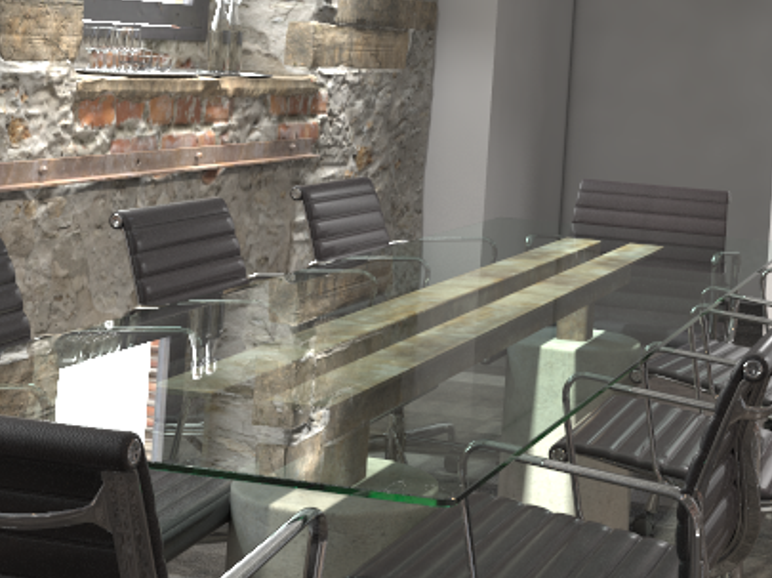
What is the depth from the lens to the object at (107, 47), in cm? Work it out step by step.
Opposite edges: (78, 52), (146, 52)
Physical size across the view ≈ 20.7 cm
Size in the image = 146 - 78 = 68 px
Focal length ≈ 1690 px
Distance = focal length * physical size / size in the image = 1690 * 20.7 / 68 = 514.5 cm
